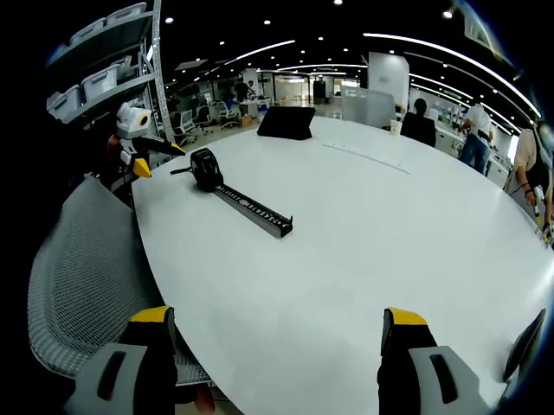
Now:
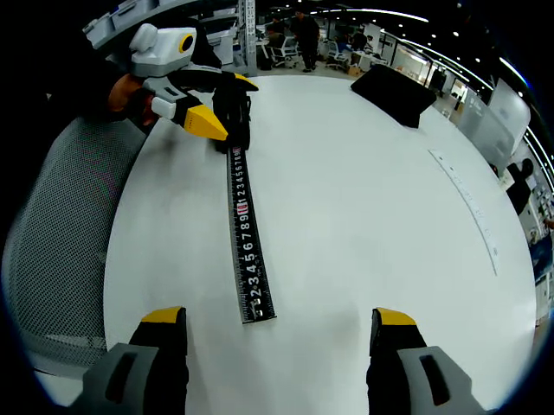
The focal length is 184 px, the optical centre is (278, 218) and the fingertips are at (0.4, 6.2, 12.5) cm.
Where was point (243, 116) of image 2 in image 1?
[205, 167]
